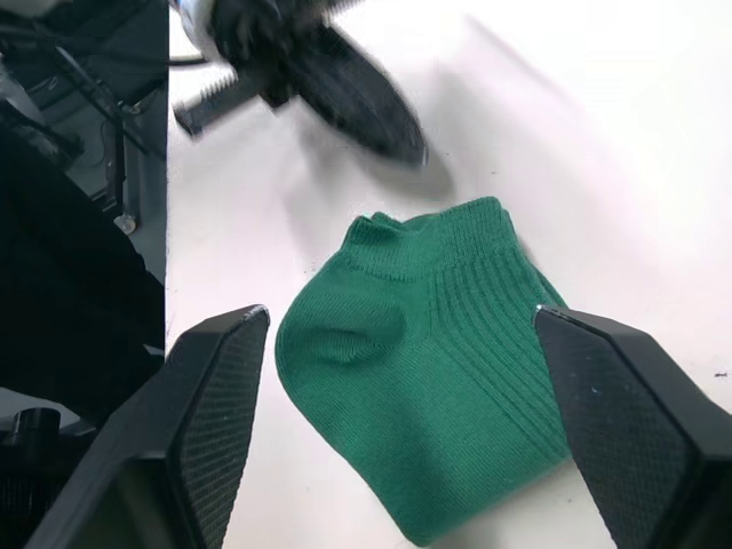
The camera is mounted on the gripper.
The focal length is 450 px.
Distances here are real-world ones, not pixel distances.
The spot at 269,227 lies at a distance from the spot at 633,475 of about 212 mm.
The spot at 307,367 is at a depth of 172 mm.
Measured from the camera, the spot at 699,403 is 61 mm away.
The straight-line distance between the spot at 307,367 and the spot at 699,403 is 132 mm.
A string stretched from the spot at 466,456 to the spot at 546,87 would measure 190 mm.
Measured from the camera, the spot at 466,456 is 145 mm away.
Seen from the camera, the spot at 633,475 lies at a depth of 67 mm.
